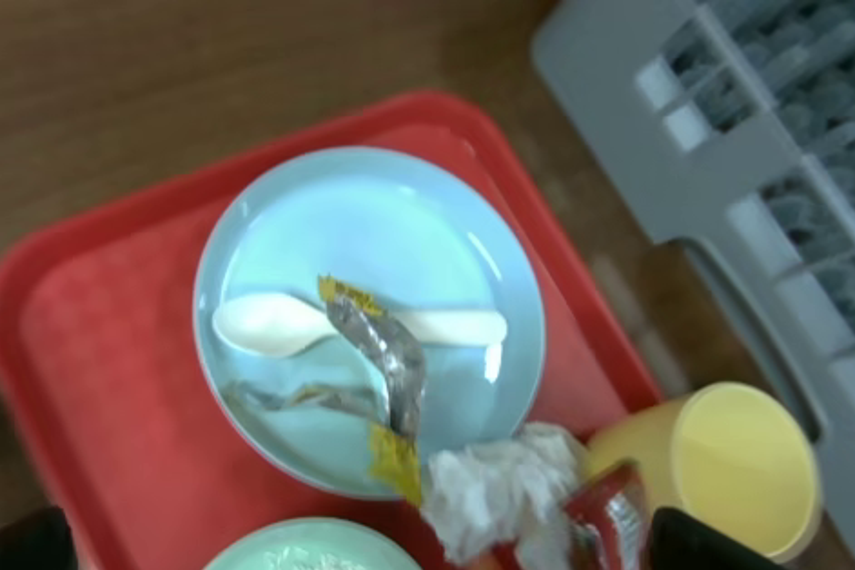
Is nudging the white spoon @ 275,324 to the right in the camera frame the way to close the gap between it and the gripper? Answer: yes
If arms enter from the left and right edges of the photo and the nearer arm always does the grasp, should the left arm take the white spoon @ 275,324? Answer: yes
